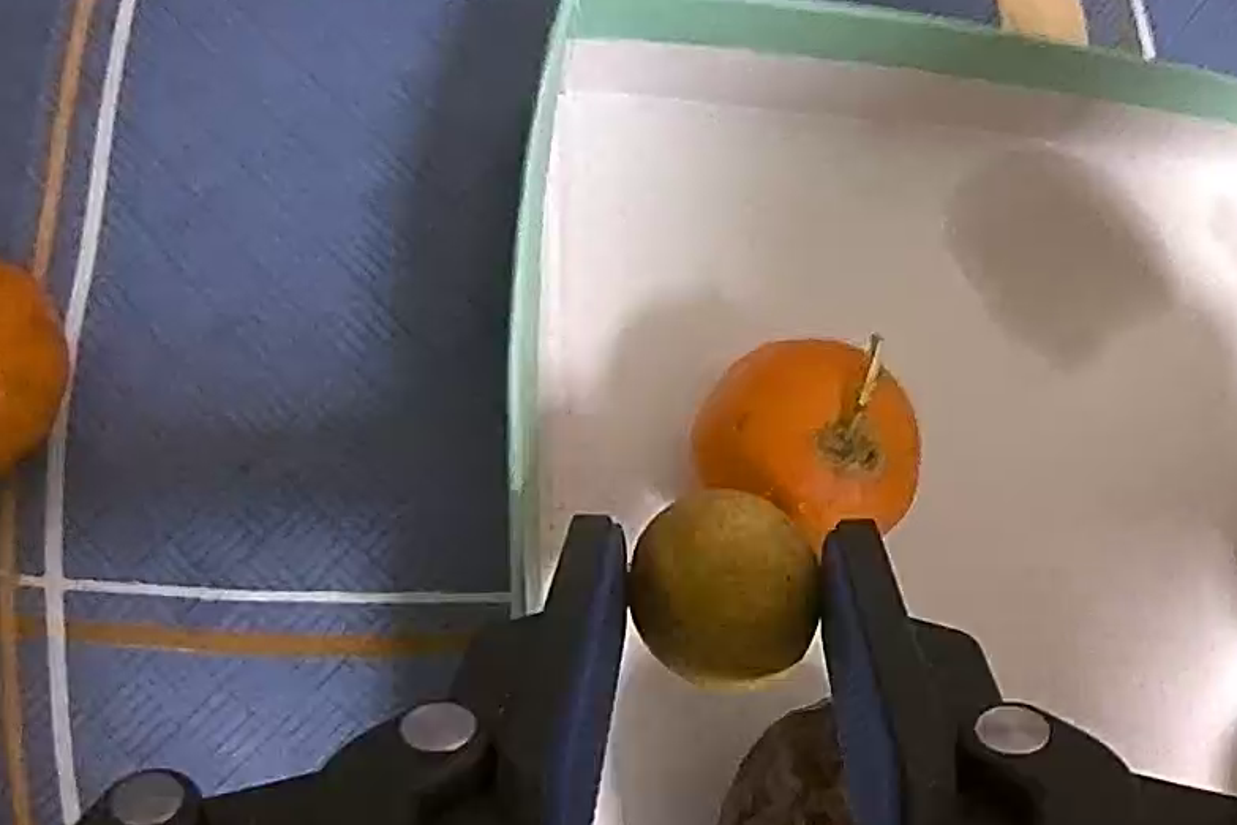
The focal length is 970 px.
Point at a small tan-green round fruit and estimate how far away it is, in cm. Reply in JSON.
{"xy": [725, 569], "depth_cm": 10.8}
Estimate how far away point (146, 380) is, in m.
0.143
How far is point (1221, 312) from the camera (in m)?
0.206
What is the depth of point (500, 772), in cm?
7.2
